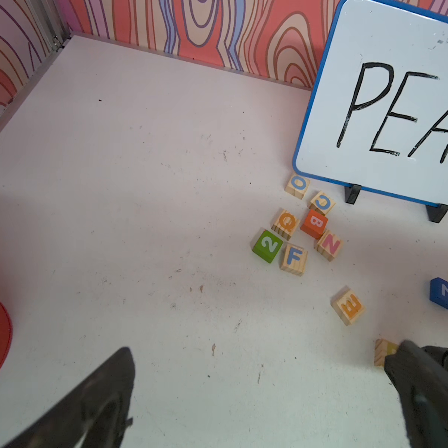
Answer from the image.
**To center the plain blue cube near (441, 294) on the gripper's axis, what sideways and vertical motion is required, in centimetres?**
25.6 centimetres to the right, 15.3 centimetres down

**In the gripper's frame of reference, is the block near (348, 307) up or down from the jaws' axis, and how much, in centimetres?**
14.2 centimetres down

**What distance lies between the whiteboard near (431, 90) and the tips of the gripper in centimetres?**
38.5 centimetres

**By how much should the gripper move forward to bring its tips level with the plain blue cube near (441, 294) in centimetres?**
20.1 centimetres

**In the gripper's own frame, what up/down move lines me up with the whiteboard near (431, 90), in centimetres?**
8.1 centimetres up

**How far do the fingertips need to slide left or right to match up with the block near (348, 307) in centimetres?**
11.7 centimetres to the right

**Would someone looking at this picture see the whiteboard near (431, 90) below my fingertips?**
no

